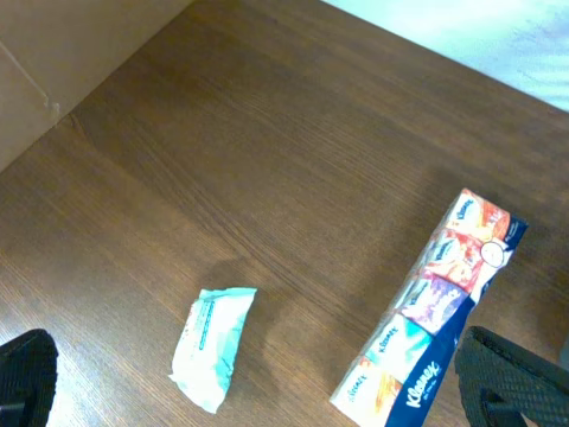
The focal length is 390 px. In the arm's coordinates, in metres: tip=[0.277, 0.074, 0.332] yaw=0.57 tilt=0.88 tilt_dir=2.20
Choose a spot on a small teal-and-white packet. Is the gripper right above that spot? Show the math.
Small teal-and-white packet: at (208, 344)
Where the gripper would land: (289, 380)
Error right in the picture ≈ -0.082 m
Error up in the picture ≈ 0.031 m
Picture right, in the arm's axes = (cos(yaw), sin(yaw)) = (cos(0.57), sin(0.57)) = (0.842, 0.540)
Picture up, in the arm's axes = (-sin(yaw), cos(yaw)) = (-0.540, 0.842)
Move = error right × picture right + error up × picture up = -0.082 × (0.842, 0.540) + 0.031 × (-0.540, 0.842) = (-0.086, -0.018) m
Target = tip + move = (0.277, 0.074) + (-0.086, -0.018) = (0.191, 0.056) m
Length of the move = √((-0.086)² + (-0.018)²) = 0.088 m
Lined up (within 0.02 m)? 0.088 ≥ 0.02, so no
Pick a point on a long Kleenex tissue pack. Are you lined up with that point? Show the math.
Long Kleenex tissue pack: at (384, 393)
Where the gripper would land: (289, 380)
Error right in the picture ≈ 0.086 m
Error up in the picture ≈ -0.011 m
Picture right, in the arm's axes = (cos(yaw), sin(yaw)) = (cos(0.57), sin(0.57)) = (0.842, 0.540)
Picture up, in the arm's axes = (-sin(yaw), cos(yaw)) = (-0.540, 0.842)
Move = error right × picture right + error up × picture up = 0.086 × (0.842, 0.540) + (-0.011) × (-0.540, 0.842) = (0.078, 0.037) m
Target = tip + move = (0.277, 0.074) + (0.078, 0.037) = (0.355, 0.111) m
Length of the move = √(0.078² + 0.037²) = 0.086 m
Lined up (within 0.02 m)? 0.086 ≥ 0.02, so no
